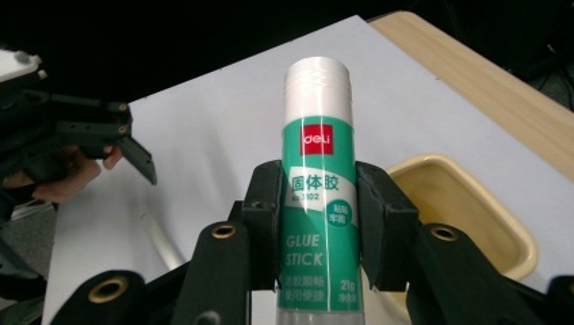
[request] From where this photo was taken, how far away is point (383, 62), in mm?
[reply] 410 mm
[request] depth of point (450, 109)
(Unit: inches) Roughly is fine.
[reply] 13 in
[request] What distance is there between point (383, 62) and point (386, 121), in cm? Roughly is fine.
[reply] 11 cm
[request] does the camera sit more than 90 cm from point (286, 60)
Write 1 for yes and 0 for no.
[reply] 0
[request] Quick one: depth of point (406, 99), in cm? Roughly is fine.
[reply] 36 cm
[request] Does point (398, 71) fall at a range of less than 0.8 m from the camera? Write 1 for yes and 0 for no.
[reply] 1
